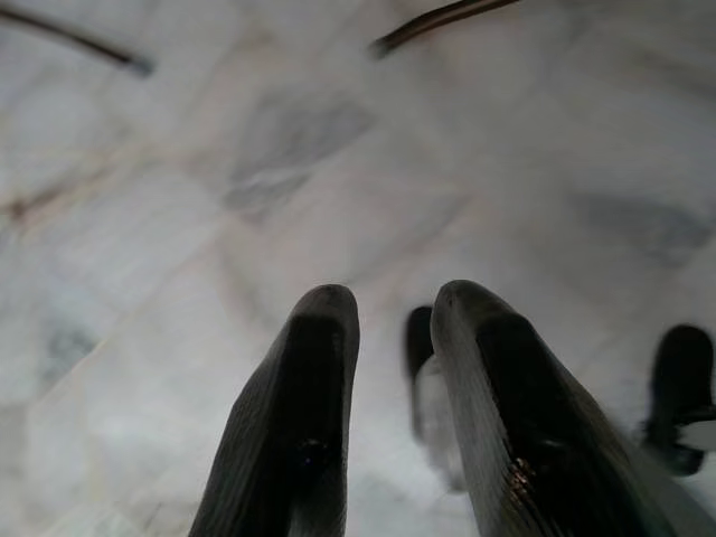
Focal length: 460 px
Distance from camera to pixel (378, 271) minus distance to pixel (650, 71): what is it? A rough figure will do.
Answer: -14 centimetres
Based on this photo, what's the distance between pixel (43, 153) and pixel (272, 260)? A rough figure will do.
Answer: 48 centimetres
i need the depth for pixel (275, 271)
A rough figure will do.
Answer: 68 centimetres
